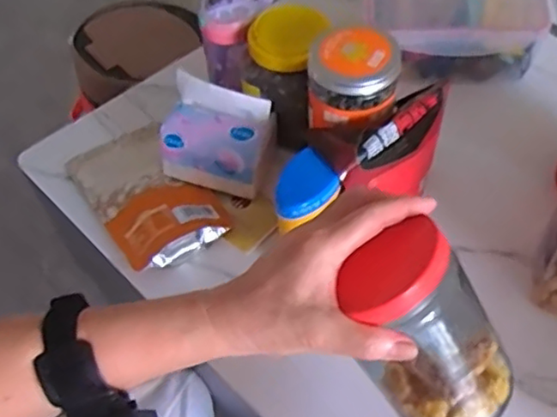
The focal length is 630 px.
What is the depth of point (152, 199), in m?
0.75
